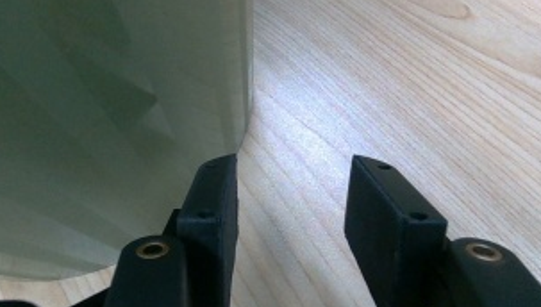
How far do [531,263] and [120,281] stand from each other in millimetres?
137

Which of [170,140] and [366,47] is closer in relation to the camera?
[170,140]

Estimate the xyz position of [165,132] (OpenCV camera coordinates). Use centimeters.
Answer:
(-3.0, -0.6, 11.1)

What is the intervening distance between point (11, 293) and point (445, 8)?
226 mm

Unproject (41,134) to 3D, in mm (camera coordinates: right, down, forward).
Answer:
(-46, -4, 77)

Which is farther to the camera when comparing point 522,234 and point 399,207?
point 522,234

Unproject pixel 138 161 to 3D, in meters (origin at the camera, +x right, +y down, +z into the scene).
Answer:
(-0.038, 0.002, 0.109)

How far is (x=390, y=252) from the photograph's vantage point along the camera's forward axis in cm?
7.9

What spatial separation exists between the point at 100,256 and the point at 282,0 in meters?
0.15

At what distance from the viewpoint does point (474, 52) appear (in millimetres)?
180

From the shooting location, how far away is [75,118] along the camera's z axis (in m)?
0.08

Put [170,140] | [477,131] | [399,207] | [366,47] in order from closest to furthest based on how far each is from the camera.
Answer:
[399,207]
[170,140]
[477,131]
[366,47]

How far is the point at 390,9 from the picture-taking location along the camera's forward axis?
195mm

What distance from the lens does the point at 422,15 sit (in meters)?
0.19

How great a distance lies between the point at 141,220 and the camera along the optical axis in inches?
4.63

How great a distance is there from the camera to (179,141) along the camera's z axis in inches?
4.62

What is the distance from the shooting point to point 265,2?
20.3cm

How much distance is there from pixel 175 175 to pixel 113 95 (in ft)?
0.12

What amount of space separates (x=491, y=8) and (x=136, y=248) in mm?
199

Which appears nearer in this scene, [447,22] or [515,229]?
[515,229]

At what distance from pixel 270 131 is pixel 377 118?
0.04 m

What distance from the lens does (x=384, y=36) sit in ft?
0.61

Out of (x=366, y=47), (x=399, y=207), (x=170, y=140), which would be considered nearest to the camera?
(x=399, y=207)
